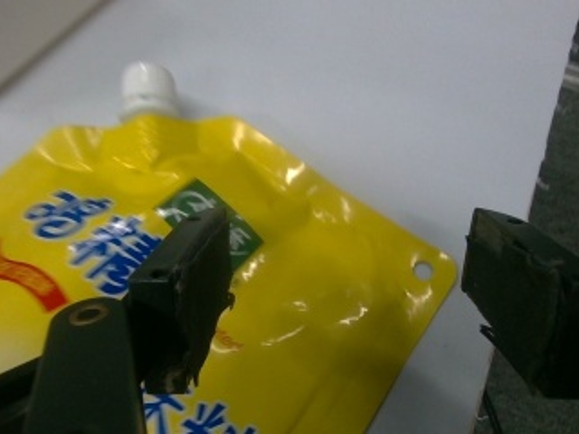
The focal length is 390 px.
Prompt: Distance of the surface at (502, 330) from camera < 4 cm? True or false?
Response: false

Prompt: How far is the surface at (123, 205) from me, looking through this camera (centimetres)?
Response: I'd say 13.2 cm.

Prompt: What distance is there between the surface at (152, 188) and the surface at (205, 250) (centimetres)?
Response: approx 7.1 cm

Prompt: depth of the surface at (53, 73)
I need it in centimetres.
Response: Estimated at 19.5 cm.

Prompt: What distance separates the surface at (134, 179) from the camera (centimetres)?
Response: Around 13.9 cm.

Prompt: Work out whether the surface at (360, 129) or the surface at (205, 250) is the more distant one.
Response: Farther: the surface at (360, 129)

